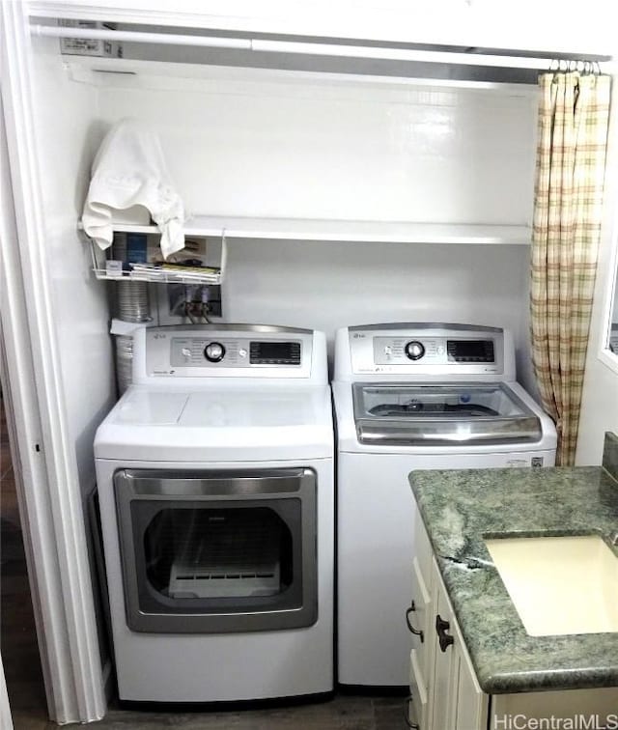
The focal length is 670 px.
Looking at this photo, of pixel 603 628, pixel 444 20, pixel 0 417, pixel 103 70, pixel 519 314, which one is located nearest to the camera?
pixel 603 628

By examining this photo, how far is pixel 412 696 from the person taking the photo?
1.77 metres

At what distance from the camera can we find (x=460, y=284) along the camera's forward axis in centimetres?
248

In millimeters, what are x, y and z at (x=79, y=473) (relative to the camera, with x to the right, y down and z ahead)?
(-684, 324, 1986)

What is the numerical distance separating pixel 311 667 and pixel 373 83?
1.86 m

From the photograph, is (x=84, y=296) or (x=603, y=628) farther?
(x=84, y=296)

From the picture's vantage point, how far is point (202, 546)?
2043 mm

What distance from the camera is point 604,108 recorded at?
181 cm

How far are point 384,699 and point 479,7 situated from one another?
82.6 inches

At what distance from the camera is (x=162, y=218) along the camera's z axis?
2061 mm

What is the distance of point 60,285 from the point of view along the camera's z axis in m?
1.86

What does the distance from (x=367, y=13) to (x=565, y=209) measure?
2.50ft

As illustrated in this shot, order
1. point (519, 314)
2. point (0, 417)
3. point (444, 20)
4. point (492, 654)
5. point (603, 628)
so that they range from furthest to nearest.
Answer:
point (0, 417), point (519, 314), point (444, 20), point (603, 628), point (492, 654)

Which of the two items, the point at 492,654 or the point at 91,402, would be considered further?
the point at 91,402

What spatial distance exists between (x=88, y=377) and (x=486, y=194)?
4.99ft

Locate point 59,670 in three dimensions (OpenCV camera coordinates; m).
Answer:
(-0.75, 0.92, 2.01)

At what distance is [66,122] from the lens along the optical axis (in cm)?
192

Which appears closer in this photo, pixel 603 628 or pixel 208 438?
pixel 603 628

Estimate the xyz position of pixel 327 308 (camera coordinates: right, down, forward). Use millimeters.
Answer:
(70, -211, 2490)

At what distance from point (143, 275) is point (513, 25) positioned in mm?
1303

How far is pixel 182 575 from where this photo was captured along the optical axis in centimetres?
207

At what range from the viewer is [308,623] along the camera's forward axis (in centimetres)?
204

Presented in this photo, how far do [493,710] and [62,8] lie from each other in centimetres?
181
